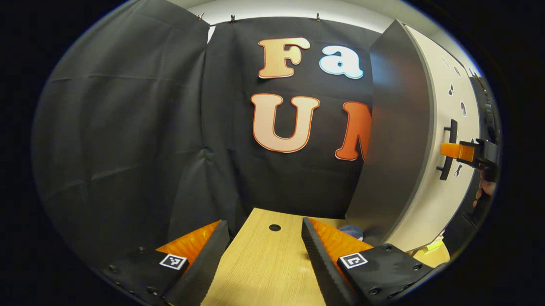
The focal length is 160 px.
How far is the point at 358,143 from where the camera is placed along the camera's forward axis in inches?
26.96

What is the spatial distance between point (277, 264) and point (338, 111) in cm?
78.7

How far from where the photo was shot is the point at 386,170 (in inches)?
15.36

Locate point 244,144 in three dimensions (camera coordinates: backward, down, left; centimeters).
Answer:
(-81.5, -4.9, 14.8)

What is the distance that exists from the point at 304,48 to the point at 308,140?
0.585m

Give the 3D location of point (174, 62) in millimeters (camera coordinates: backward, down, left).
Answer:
(-525, -502, 466)

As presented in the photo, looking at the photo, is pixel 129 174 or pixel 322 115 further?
pixel 322 115

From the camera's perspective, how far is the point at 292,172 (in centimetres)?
78.0

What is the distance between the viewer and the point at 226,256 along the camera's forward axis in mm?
442

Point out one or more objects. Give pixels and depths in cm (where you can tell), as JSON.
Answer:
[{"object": "cabinet", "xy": [399, 135]}, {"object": "handle", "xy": [452, 131]}, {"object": "small blue toy", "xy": [354, 231], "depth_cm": 37.8}, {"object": "wooden table", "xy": [264, 272]}]

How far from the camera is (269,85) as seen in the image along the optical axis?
0.732 metres

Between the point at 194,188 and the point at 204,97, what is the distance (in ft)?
1.858

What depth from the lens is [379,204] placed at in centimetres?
38.5

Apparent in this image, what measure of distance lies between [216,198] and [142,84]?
2.607ft

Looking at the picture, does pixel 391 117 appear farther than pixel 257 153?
No

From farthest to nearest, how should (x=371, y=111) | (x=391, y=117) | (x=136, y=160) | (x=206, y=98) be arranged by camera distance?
(x=206, y=98), (x=371, y=111), (x=136, y=160), (x=391, y=117)

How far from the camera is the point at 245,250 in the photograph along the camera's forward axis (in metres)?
0.493

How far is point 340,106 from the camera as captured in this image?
683mm
